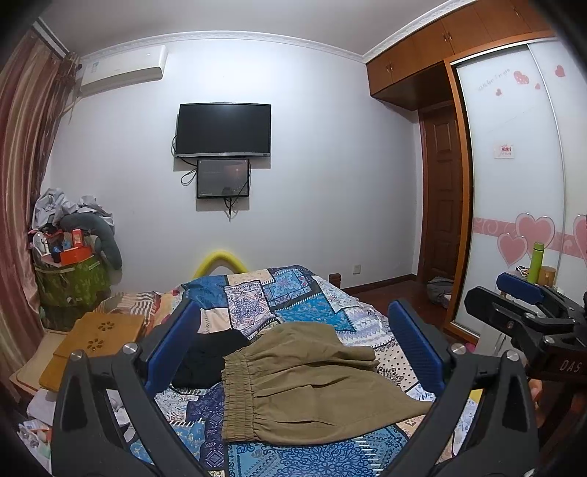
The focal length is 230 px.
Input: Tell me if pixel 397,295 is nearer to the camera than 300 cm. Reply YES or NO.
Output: YES
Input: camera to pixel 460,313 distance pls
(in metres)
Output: 1.236 m
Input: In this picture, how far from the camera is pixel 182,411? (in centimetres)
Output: 33.2 cm
